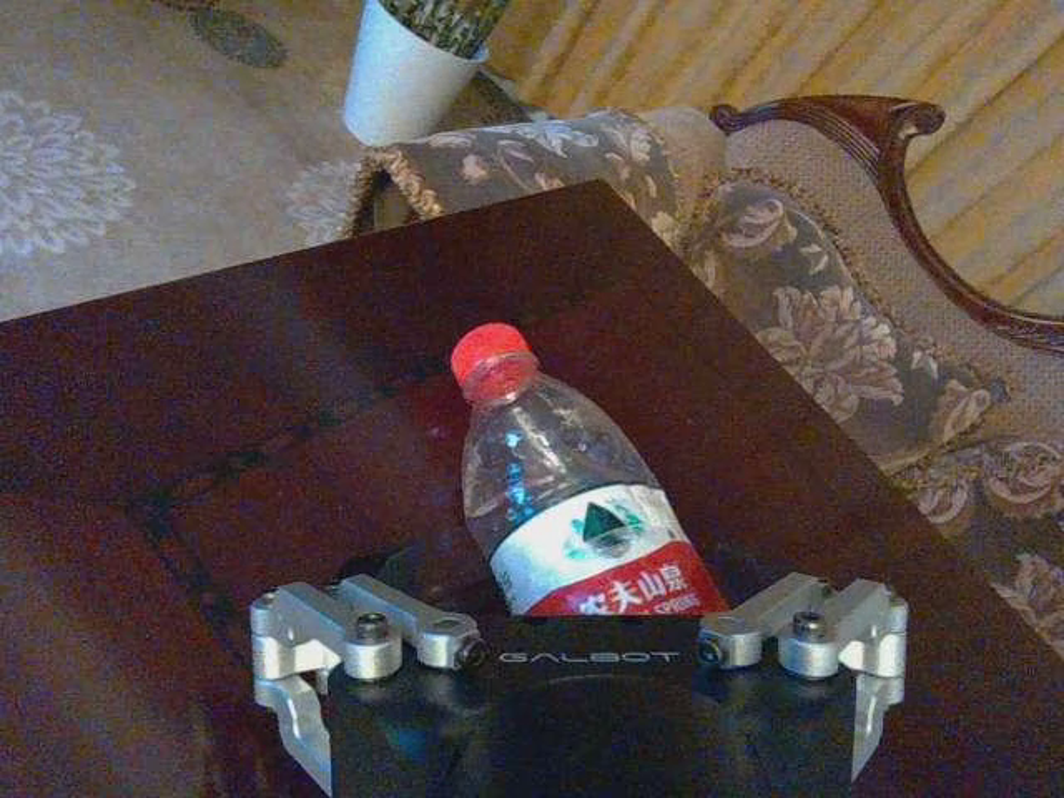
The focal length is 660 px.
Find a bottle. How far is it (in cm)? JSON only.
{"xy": [562, 509], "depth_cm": 20.2}
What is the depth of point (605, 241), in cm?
42.0
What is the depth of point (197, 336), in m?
0.232
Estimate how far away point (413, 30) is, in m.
1.643
